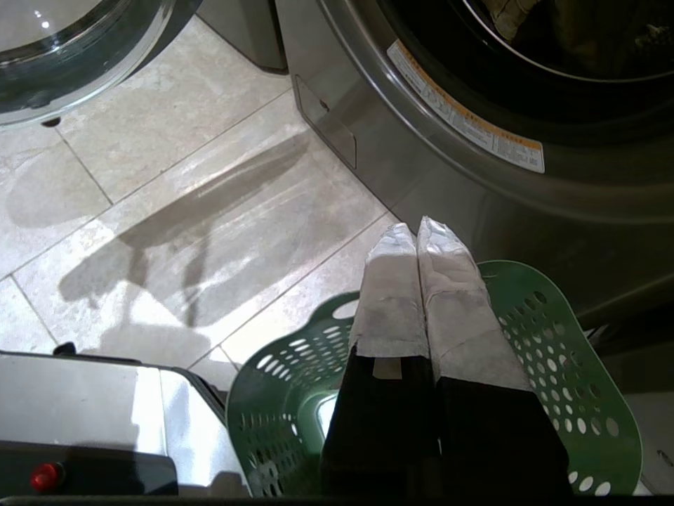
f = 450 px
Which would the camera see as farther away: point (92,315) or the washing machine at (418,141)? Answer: Point (92,315).
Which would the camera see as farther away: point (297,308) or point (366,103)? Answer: Point (297,308).
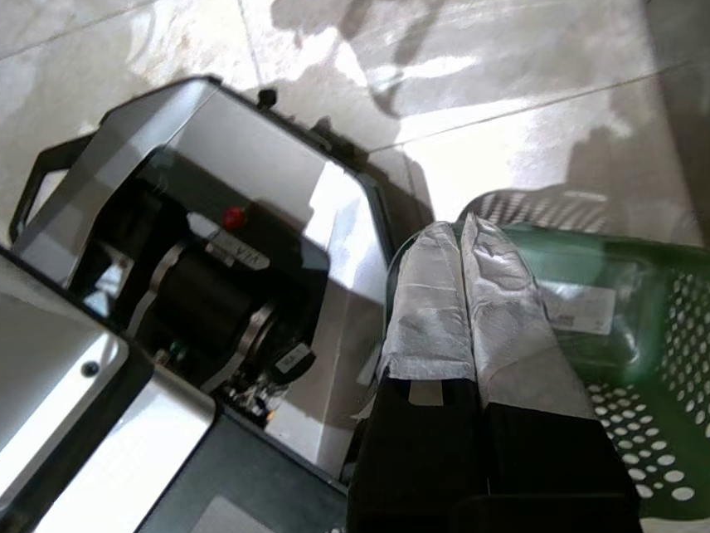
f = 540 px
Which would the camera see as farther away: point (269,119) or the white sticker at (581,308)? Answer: The white sticker at (581,308).
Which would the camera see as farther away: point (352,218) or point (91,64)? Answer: Point (91,64).
